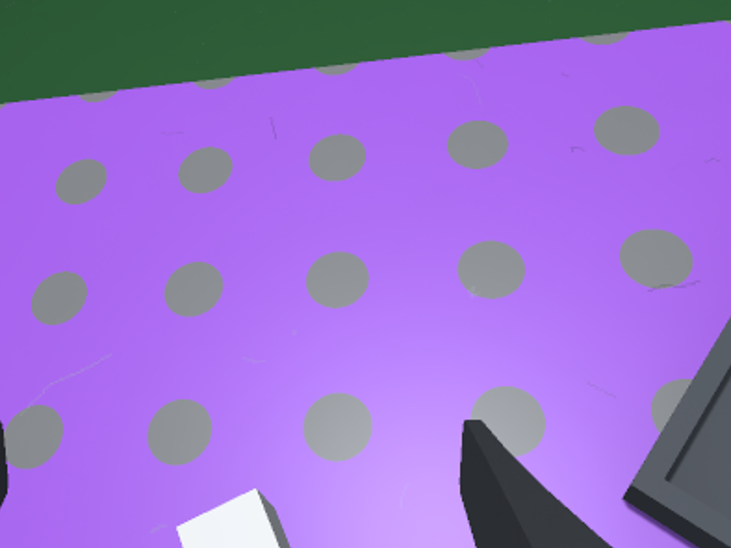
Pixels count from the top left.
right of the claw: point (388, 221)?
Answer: Yes.
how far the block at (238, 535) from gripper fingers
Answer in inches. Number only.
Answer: 2.4
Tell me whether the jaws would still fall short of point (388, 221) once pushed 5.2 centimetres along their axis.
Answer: Yes.
